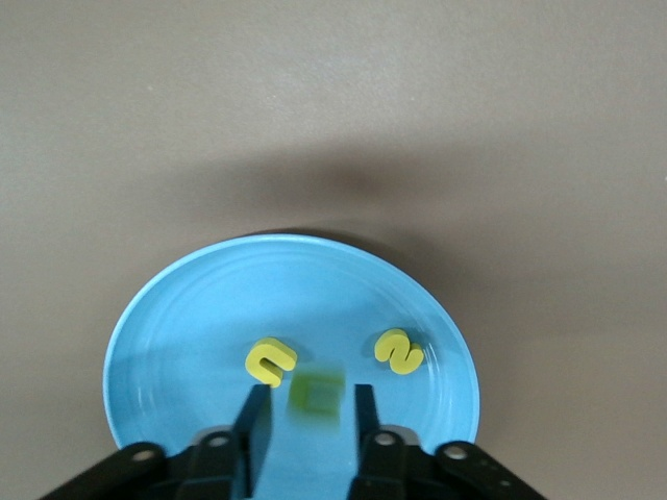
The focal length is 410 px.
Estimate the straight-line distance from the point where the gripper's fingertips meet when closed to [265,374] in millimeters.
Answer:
63

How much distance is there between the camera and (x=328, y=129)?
191 mm

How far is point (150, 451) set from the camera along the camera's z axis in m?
0.109

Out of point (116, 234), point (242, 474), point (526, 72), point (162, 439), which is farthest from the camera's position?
point (162, 439)

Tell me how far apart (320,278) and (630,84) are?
168 mm

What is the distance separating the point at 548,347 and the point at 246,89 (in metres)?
0.207

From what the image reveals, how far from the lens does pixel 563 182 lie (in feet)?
0.639

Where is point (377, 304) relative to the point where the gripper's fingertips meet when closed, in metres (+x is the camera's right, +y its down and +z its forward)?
(0.031, -0.036, 0.044)

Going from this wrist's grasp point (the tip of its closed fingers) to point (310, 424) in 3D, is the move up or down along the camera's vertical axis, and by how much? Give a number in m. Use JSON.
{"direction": "down", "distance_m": 0.036}

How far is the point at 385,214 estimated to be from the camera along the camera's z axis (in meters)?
0.202

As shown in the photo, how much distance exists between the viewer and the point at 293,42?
7.07 inches

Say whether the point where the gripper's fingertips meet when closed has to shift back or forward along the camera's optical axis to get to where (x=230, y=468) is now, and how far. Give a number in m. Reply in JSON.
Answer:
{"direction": "back", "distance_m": 0.064}

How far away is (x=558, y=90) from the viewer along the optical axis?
0.182 metres

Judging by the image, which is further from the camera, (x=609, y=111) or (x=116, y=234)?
(x=116, y=234)

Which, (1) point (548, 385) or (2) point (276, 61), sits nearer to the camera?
(2) point (276, 61)

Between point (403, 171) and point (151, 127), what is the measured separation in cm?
12.3

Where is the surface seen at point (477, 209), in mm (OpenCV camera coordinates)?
(70, -22, 200)

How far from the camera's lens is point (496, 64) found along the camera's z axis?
180mm

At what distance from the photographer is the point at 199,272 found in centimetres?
20.2

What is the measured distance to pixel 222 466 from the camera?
101 mm

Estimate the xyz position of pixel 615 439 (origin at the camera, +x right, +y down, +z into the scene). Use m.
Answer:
(0.166, 0.110, 0.238)

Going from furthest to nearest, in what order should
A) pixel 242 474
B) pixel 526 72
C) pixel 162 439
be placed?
pixel 162 439
pixel 526 72
pixel 242 474

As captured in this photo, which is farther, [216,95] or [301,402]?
[301,402]

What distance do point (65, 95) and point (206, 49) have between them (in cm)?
7.2

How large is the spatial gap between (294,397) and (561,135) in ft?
0.629

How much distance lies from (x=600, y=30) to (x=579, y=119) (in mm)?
37

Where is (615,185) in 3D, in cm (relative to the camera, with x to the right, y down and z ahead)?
(13.5, -3.3, 19.4)
